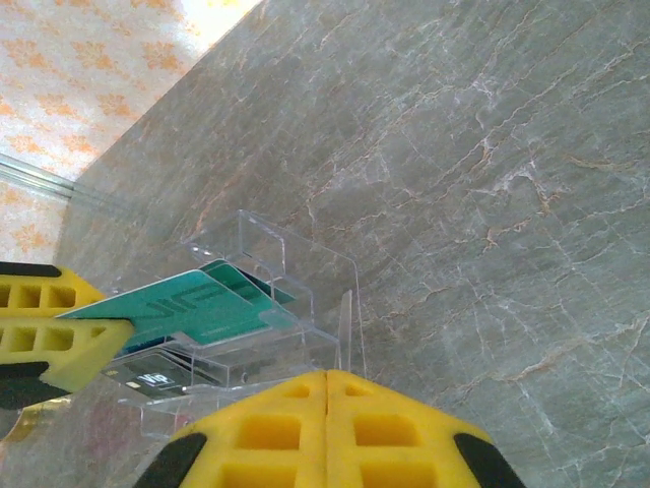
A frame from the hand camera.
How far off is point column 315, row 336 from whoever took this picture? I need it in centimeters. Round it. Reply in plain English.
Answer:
It's about 27 centimeters away.
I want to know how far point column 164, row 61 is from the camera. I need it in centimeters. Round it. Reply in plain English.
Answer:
I'd estimate 57 centimeters.
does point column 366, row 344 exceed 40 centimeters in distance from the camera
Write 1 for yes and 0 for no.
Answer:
0
